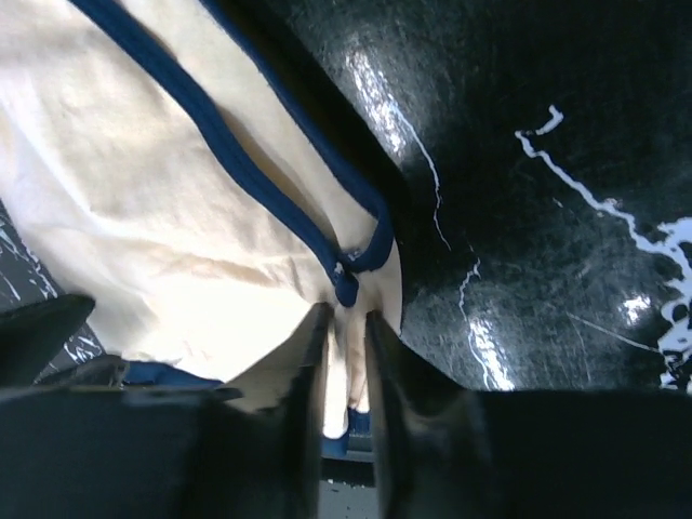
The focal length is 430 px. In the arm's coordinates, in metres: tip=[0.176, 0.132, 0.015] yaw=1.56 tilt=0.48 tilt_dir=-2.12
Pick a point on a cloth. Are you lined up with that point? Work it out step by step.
Cloth: at (131, 170)
Going straight down, the gripper lands at: (345, 319)
Offset right in the picture ≈ -0.075 m
Offset up in the picture ≈ 0.046 m
Picture right, in the arm's axes = (cos(yaw), sin(yaw)) = (cos(1.56), sin(1.56)) = (0.011, 1.000)
Picture up, in the arm's axes = (-sin(yaw), cos(yaw)) = (-1.000, 0.011)
Move = offset right · picture right + offset up · picture up = -0.075 · (0.011, 1.000) + 0.046 · (-1.000, 0.011) = (-0.047, -0.074) m
Goal = tip + move = (0.176, 0.132) + (-0.047, -0.074) = (0.129, 0.058) m
Length of the move = √((-0.047)² + (-0.074)²) = 0.088 m
Lined up (within 0.02 m)? 0.088 ≥ 0.02, so no
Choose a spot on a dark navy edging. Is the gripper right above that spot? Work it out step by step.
Dark navy edging: at (114, 21)
Going straight down, the gripper lands at: (345, 319)
Offset right in the picture ≈ -0.067 m
Offset up in the picture ≈ 0.089 m
Picture right, in the arm's axes = (cos(yaw), sin(yaw)) = (cos(1.56), sin(1.56)) = (0.011, 1.000)
Picture up, in the arm's axes = (-sin(yaw), cos(yaw)) = (-1.000, 0.011)
Move = offset right · picture right + offset up · picture up = -0.067 · (0.011, 1.000) + 0.089 · (-1.000, 0.011) = (-0.090, -0.066) m
Goal = tip + move = (0.176, 0.132) + (-0.090, -0.066) = (0.086, 0.066) m
Length of the move = √((-0.090)² + (-0.066)²) = 0.112 m
Lined up (within 0.02 m)? 0.112 ≥ 0.02, so no
